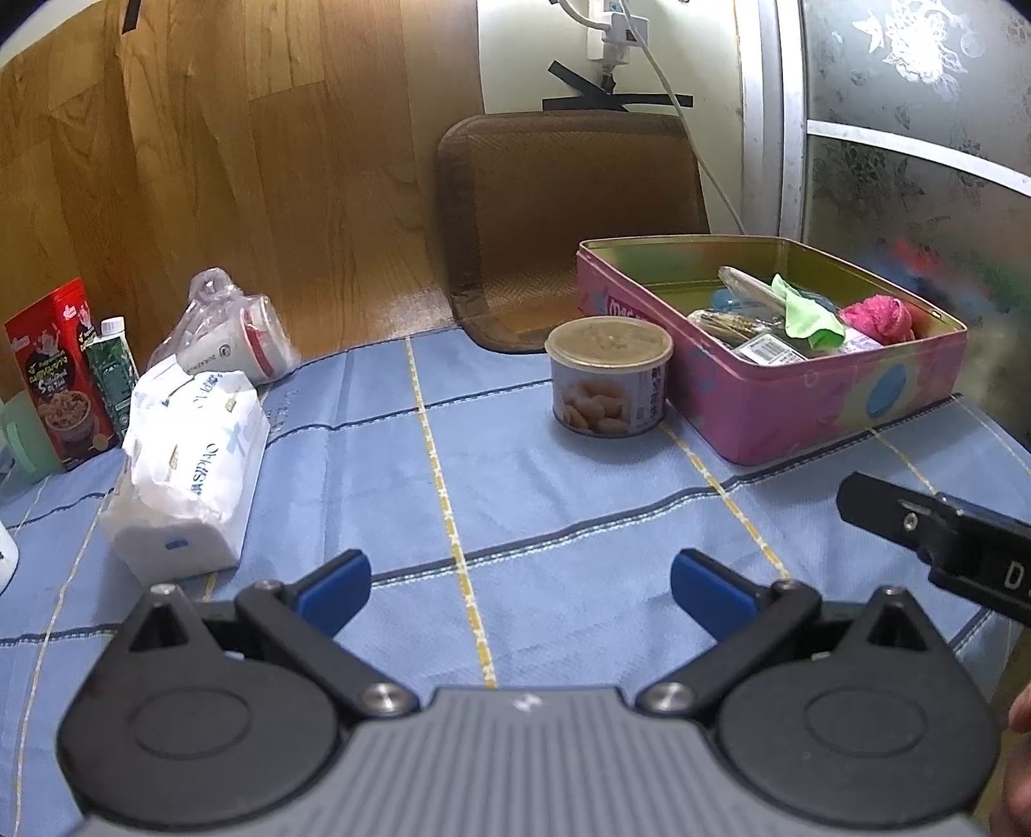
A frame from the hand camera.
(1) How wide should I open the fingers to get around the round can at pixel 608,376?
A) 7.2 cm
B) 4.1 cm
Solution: A
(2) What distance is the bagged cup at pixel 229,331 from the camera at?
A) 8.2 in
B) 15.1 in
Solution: B
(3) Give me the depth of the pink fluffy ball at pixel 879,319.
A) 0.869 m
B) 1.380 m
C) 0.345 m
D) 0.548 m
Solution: C
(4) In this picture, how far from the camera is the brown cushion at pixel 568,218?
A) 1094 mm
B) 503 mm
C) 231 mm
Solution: B
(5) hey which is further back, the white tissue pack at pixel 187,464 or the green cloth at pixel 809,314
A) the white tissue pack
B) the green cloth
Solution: B
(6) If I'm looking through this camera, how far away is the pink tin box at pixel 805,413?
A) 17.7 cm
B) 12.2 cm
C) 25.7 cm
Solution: C
